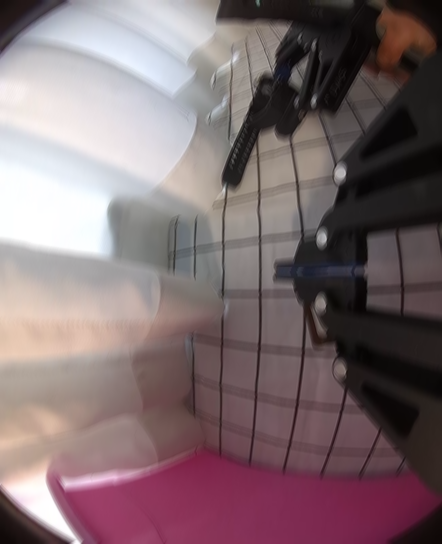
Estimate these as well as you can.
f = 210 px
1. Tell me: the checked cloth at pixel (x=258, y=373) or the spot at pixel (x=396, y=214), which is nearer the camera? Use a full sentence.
Of the checked cloth at pixel (x=258, y=373) and the spot at pixel (x=396, y=214), the shallower in depth is the spot at pixel (x=396, y=214).
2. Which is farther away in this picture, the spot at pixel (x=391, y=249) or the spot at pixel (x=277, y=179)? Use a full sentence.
As for the spot at pixel (x=391, y=249) and the spot at pixel (x=277, y=179), the farther away is the spot at pixel (x=277, y=179).
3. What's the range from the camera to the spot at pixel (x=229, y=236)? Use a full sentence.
The camera is separated from the spot at pixel (x=229, y=236) by 0.204m.
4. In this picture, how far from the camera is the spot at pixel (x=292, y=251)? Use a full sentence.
In camera coordinates, the spot at pixel (x=292, y=251) has a depth of 0.164m.
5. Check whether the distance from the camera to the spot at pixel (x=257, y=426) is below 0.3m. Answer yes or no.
Yes
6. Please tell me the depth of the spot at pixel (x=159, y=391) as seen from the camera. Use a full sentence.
The spot at pixel (x=159, y=391) lies at roughly 0.171m from the camera.
